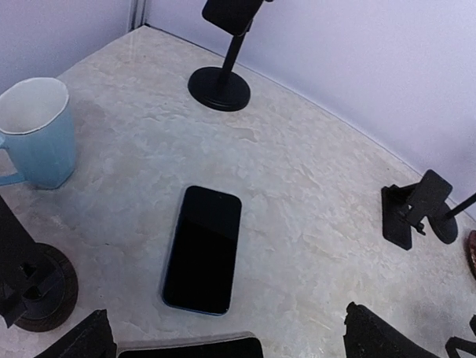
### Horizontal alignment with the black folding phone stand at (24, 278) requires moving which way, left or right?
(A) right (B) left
B

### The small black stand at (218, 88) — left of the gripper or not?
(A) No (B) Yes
B

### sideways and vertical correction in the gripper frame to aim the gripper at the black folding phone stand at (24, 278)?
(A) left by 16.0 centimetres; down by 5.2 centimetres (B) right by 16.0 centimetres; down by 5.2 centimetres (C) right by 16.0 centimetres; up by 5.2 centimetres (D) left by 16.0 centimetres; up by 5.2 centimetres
A

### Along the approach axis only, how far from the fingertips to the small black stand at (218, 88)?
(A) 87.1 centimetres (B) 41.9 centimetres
B

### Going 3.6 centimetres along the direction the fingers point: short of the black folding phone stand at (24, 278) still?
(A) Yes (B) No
A

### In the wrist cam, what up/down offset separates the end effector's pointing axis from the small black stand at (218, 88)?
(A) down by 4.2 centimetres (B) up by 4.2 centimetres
B

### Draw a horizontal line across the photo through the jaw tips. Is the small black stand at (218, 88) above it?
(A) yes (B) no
A

